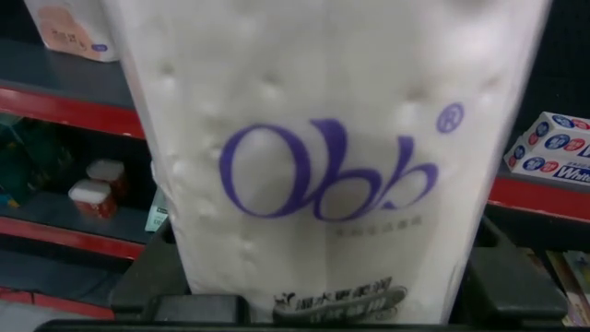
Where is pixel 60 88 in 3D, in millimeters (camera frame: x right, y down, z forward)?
(-362, -121, 467)

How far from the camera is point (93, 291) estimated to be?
1040mm

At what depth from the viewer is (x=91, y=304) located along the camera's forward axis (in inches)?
39.88

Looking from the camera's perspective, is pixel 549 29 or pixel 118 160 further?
pixel 118 160

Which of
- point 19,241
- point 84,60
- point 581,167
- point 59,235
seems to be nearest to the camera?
point 581,167

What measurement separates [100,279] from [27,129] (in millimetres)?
585

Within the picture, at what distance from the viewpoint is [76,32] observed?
20.24 inches

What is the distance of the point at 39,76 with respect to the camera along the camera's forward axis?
490 millimetres

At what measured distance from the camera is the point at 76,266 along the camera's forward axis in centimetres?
109.1

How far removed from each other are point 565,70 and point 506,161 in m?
0.335

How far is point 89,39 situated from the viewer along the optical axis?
1.693ft

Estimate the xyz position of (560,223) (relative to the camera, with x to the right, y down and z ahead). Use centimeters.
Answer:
(74.9, 16.0, 83.8)

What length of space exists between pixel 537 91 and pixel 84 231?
1096 mm

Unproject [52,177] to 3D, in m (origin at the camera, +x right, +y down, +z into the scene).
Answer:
(-0.686, 0.032, 0.856)

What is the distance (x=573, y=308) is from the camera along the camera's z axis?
713 millimetres

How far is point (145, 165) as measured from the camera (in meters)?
0.852

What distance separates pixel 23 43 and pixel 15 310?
3.174 feet

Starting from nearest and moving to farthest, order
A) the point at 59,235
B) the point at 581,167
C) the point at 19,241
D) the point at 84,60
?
the point at 581,167 → the point at 84,60 → the point at 59,235 → the point at 19,241

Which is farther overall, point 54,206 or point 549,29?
point 54,206

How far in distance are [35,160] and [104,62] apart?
1.509 feet

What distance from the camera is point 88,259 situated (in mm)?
1076

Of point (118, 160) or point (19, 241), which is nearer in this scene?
point (118, 160)

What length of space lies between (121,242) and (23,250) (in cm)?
67.1
